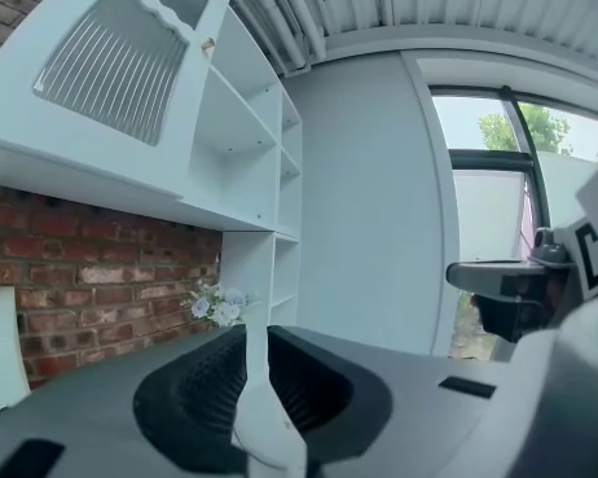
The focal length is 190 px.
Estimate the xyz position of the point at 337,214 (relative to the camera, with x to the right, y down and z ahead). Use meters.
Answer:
(0.234, -0.148, 1.196)

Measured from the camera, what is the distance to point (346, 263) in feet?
3.800

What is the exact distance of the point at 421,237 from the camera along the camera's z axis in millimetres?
1057

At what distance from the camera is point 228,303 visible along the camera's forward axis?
53.9 centimetres

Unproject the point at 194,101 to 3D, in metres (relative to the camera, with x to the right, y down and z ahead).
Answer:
(-0.172, -0.242, 0.261)

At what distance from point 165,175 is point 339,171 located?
1.136 meters

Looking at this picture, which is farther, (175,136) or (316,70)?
(316,70)

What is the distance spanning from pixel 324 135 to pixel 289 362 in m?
1.418

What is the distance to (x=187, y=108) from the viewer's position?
0.811ft

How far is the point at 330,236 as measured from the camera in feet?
3.924

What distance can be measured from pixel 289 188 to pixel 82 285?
0.891 meters

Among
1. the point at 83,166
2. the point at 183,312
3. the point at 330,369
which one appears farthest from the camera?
the point at 183,312

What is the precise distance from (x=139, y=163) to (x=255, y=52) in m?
0.677

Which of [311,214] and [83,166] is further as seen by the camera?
[311,214]

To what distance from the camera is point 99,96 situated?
0.119 m

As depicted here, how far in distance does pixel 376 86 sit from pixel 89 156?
5.449 feet

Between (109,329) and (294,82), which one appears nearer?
(109,329)

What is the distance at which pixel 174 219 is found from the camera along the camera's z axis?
0.471 m

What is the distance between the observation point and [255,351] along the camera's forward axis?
24.74 inches

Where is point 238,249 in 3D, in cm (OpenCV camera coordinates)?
(-21.8, 4.0, 68.9)

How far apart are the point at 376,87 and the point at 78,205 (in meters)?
1.738

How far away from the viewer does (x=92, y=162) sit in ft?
0.420

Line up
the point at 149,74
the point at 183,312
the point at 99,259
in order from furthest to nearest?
the point at 183,312 → the point at 99,259 → the point at 149,74
